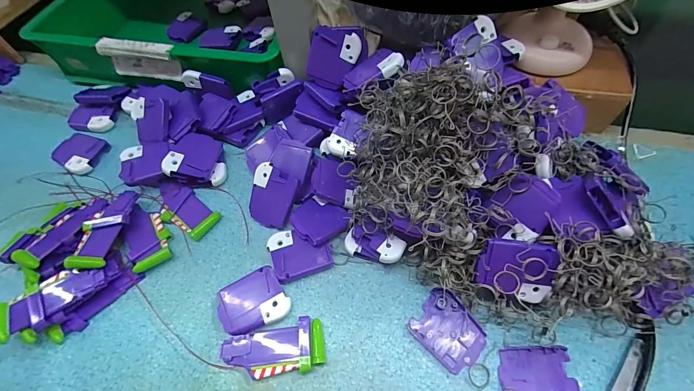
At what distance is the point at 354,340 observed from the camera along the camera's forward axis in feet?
0.98

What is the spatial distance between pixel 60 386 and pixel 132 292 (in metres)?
0.09

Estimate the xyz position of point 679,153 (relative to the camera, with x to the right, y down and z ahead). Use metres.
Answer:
(0.384, -0.049, 0.378)

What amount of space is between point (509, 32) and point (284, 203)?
326mm

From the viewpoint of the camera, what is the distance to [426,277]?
314 millimetres

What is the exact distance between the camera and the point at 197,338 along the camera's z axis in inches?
11.95

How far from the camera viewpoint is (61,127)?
1.424 feet

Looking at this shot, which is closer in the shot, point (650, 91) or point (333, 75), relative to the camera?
point (333, 75)

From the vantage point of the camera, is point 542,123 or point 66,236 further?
point 66,236

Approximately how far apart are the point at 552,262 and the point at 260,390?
265mm

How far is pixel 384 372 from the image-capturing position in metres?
0.28

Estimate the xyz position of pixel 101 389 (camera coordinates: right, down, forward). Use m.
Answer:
(-0.214, 0.168, 0.286)

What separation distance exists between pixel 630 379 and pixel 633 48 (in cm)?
95.7

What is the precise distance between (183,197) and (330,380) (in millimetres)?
251

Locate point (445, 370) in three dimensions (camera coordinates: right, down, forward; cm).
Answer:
(8.5, 15.0, 28.1)

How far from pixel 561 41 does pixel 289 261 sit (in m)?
0.38

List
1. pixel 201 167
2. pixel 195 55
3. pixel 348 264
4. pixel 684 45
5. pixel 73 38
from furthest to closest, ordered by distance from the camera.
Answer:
pixel 684 45 > pixel 73 38 > pixel 195 55 > pixel 201 167 > pixel 348 264

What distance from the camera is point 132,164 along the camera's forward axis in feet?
1.24

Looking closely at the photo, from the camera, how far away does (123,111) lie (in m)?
0.45

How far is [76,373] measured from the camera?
0.957ft

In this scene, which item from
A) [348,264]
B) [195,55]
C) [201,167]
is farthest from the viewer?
[195,55]

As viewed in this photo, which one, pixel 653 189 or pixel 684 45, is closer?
pixel 653 189

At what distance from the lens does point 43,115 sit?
450 mm
